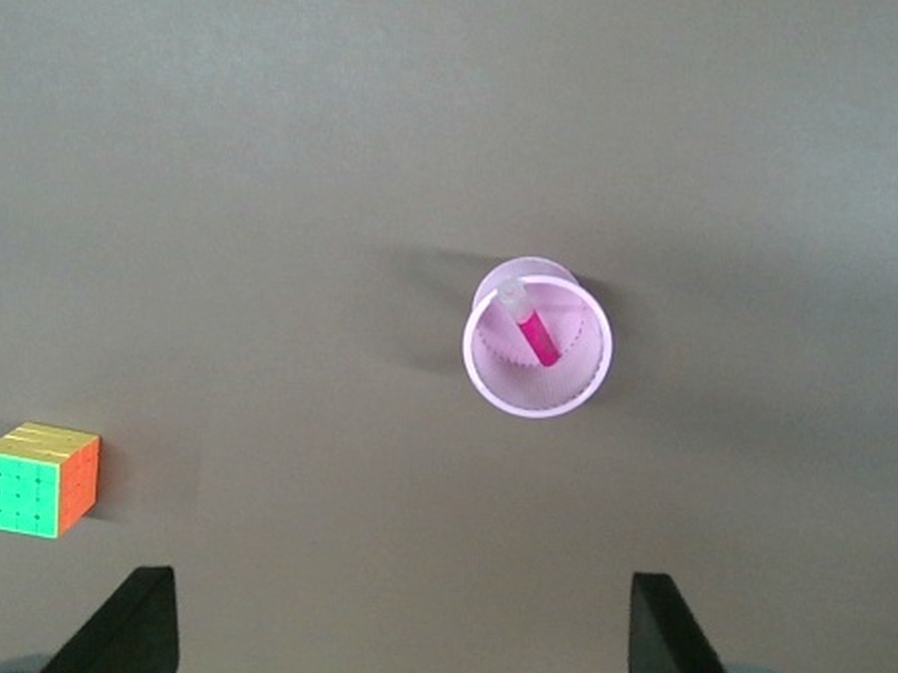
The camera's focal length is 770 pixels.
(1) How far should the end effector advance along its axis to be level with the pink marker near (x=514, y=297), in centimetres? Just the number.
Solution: 29
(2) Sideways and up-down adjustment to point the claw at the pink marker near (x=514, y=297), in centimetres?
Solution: right 5, up 5
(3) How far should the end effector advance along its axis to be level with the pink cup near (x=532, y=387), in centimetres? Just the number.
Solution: 36
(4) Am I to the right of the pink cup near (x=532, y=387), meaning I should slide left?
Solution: No.
